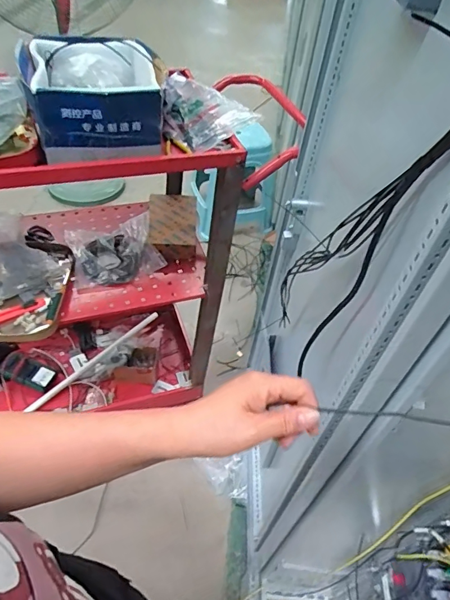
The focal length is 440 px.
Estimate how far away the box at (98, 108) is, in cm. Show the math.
Endpoints: (19, 73), (164, 73)
Physical size: about 27.0 cm
Apparent size = 164 - 19 = 145 px
Depth = focal length * physical size / apparent size = 440 * 27.0 / 145 = 81.9 cm
